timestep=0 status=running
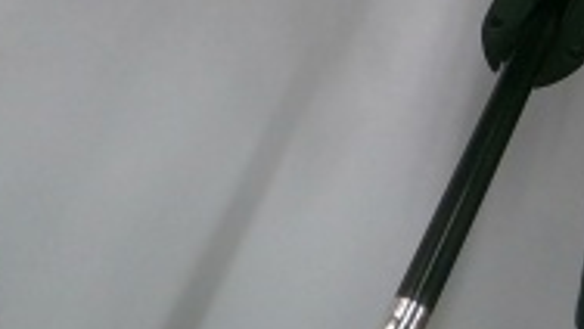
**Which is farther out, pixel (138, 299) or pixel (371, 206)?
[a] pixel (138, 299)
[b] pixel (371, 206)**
b

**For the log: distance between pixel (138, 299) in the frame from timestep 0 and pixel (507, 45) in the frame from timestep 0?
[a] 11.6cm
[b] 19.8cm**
a

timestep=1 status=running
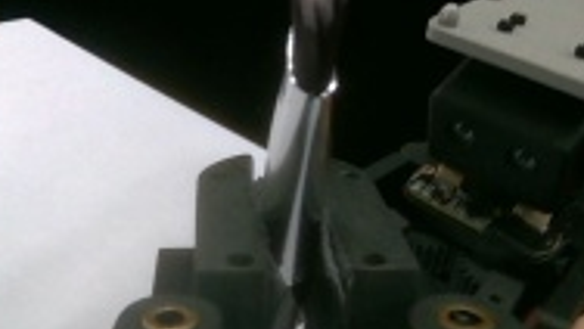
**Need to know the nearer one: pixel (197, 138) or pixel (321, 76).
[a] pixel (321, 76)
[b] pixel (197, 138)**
a

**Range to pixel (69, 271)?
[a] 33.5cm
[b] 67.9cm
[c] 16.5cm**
a

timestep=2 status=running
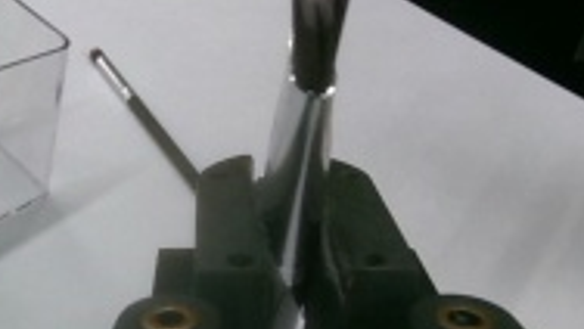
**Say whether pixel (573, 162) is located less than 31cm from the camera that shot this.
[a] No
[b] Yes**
a

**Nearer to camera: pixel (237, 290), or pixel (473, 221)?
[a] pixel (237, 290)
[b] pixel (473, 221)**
a

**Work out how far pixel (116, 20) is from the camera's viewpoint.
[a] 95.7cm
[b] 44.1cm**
b

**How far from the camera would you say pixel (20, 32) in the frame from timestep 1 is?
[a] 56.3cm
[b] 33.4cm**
a

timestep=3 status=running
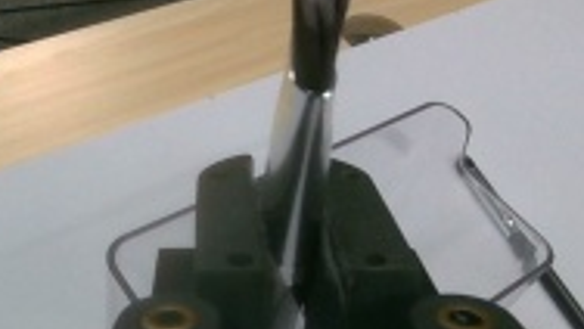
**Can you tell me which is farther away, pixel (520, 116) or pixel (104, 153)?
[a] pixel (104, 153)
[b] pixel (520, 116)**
b

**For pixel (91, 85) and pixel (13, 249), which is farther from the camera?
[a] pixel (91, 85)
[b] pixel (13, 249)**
a

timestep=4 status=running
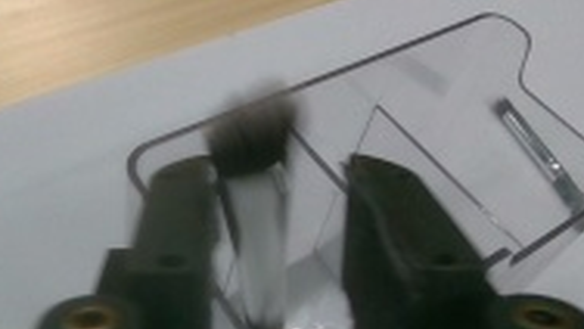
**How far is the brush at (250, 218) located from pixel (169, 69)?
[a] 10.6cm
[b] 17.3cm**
b

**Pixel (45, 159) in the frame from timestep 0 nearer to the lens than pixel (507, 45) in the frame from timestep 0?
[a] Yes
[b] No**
b

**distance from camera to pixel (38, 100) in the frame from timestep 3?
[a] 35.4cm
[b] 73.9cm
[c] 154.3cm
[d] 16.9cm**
a

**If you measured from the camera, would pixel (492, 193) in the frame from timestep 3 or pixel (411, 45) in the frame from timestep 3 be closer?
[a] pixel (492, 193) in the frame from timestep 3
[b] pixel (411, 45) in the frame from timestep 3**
a

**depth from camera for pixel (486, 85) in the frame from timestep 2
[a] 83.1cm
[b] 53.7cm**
b

